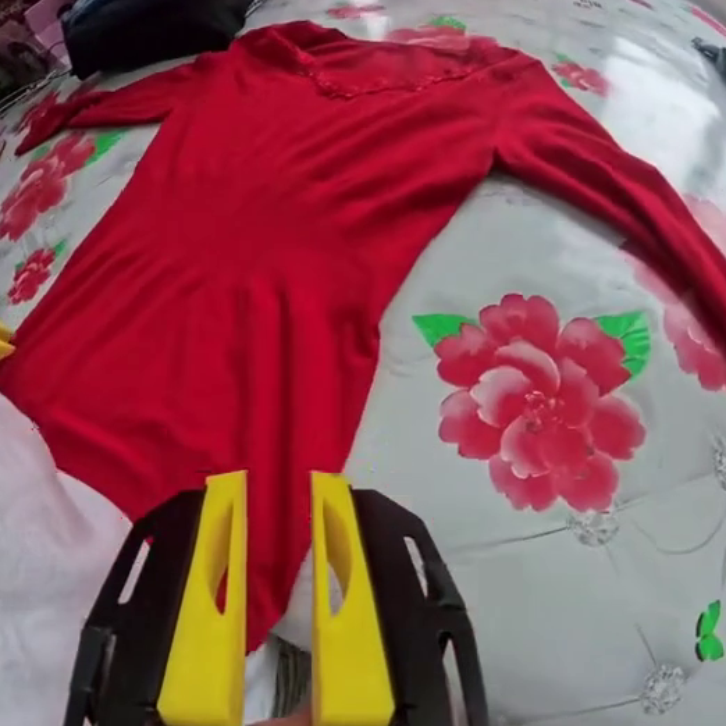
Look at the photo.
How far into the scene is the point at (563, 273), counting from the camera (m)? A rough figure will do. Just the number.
0.27

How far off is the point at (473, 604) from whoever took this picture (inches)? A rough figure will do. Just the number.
7

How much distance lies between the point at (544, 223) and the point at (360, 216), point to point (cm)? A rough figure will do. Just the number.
14

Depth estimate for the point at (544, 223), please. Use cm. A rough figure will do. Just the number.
29

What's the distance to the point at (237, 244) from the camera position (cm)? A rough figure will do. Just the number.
31

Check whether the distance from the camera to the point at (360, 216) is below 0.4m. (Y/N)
Y

